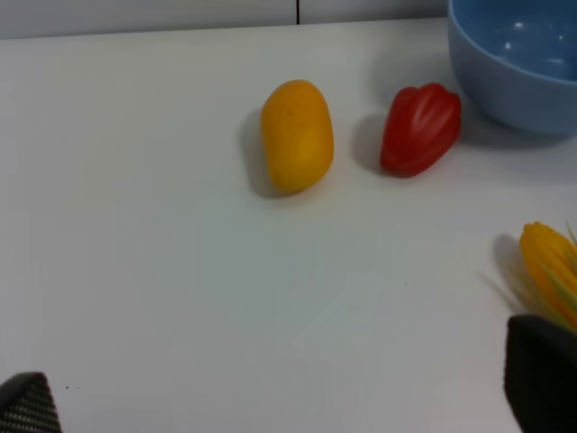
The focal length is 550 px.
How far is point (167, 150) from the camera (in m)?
0.456
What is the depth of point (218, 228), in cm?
40.3
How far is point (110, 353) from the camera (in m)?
0.338
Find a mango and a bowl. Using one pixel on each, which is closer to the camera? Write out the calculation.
Mango: pixel (295, 117), depth ~ 40.3 cm
Bowl: pixel (511, 47), depth ~ 50.3 cm
Compare the depths: 40.3 < 50.3
Answer: mango
